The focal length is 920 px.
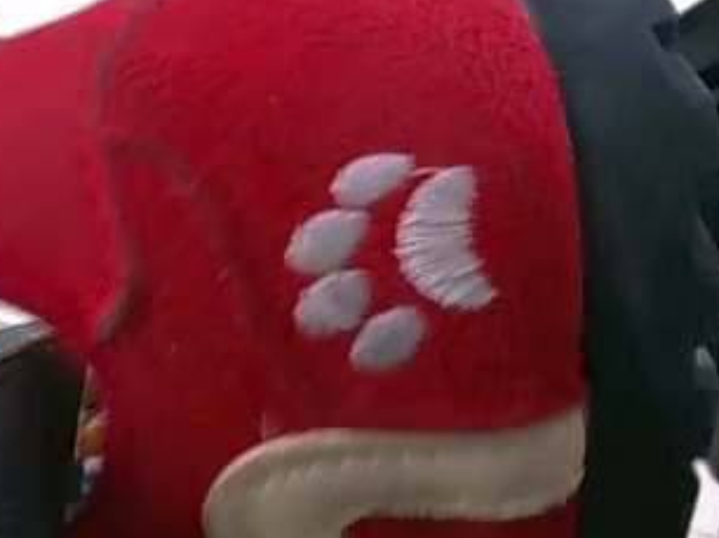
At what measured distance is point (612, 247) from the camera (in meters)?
0.084

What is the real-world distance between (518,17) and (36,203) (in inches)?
1.94

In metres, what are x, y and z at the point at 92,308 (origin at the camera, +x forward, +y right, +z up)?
(0.087, -0.026, -0.004)

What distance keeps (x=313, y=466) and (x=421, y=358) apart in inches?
0.57

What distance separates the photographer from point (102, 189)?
0.280 feet

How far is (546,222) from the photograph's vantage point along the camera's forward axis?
3.23 inches

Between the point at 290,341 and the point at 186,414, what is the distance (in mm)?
12

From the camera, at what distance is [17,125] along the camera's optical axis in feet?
0.292

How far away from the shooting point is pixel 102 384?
8.8 cm

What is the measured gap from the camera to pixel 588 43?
0.290 ft

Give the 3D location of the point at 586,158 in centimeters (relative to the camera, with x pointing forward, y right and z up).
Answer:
(8.5, 2.0, 1.0)

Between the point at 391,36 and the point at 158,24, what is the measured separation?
2.2cm

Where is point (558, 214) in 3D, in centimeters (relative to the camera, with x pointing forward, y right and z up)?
(8.2, 1.7, 0.5)

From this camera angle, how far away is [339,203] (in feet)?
0.281

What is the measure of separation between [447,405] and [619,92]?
33 millimetres

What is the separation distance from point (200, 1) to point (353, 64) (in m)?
0.017

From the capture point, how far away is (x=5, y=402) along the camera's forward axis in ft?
0.268

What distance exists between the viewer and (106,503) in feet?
0.300
